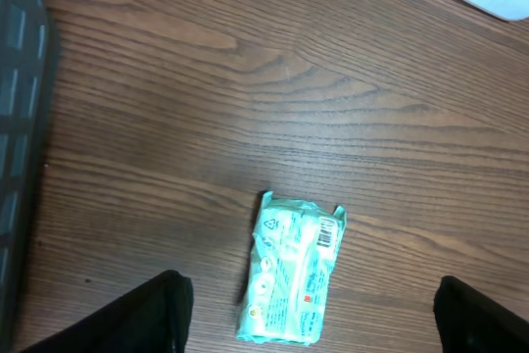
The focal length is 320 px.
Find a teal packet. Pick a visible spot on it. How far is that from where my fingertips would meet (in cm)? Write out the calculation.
Where the fingertips would meet: at (307, 290), depth ≈ 9.5 cm
Teal packet: at (297, 233), depth ≈ 26.7 cm
Ahead = object depth - fingertip depth = 26.7 - 9.5 = 17.2 cm
Right of the fingertips ≈ -1.1 cm
Down from the fingertips ≈ 1.4 cm
Total distance = √(ahead² + right² + down²) = √(17.2² + (-1.1)² + 1.4²) = 17.3 cm
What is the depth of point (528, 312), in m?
0.361
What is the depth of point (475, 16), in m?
0.312
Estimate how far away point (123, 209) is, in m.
0.257
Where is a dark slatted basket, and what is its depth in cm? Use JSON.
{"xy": [25, 25], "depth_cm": 17.7}
